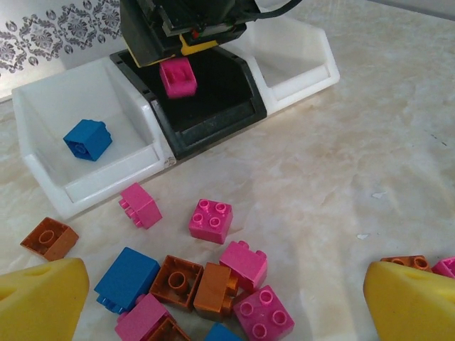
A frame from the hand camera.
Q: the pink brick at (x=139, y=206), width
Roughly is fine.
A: 1 inch
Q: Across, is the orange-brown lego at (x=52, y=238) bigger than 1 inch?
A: yes
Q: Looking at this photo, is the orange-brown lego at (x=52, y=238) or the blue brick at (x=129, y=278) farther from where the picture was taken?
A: the orange-brown lego
